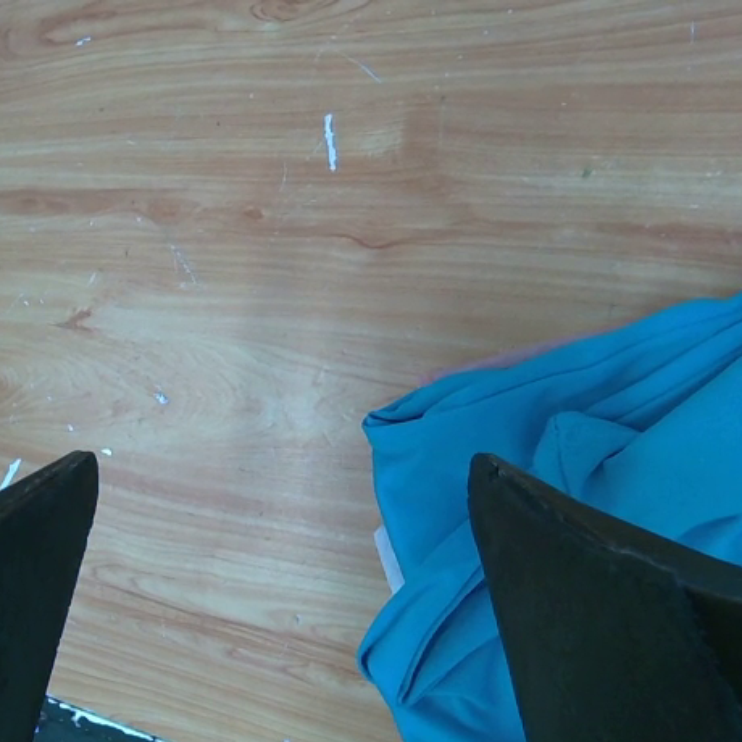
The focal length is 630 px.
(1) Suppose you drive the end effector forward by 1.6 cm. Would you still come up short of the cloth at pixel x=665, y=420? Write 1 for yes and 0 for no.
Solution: 1
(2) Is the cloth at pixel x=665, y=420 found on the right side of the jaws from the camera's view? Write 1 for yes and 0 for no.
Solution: 1
